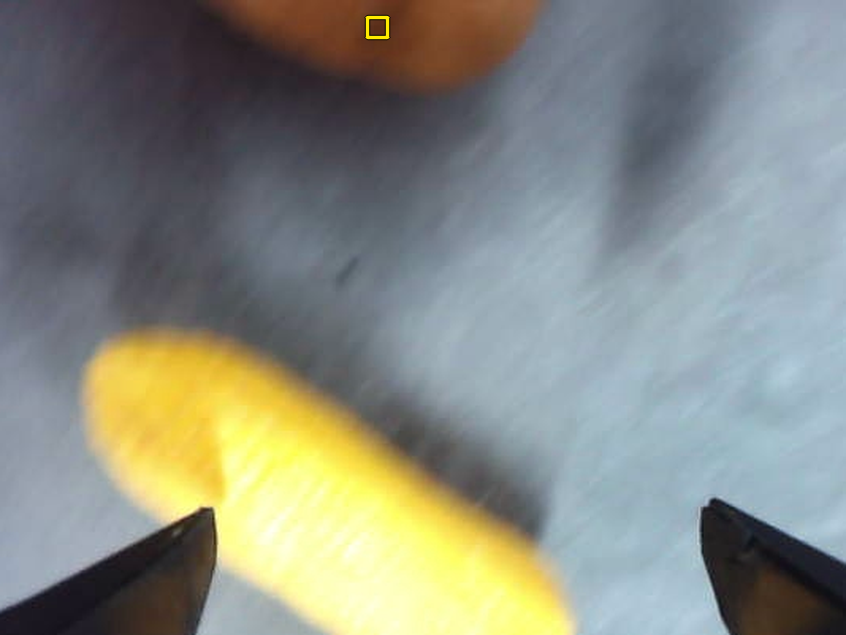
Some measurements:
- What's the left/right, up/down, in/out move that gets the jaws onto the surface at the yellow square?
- 1.5 cm to the left, 8.5 cm up, 2.4 cm forward
